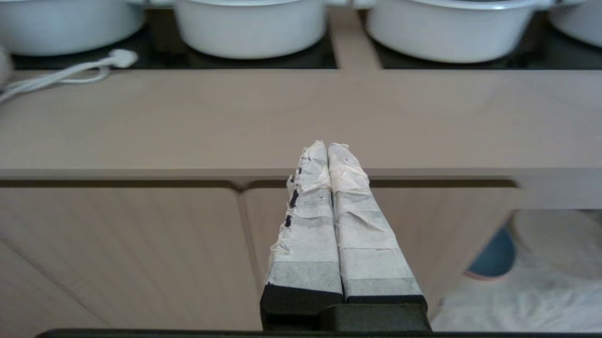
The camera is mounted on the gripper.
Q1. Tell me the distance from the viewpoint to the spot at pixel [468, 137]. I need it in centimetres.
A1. 44.6 cm.

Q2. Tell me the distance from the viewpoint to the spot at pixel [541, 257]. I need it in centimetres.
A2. 77.9 cm.

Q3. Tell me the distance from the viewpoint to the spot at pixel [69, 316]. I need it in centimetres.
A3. 73.3 cm.

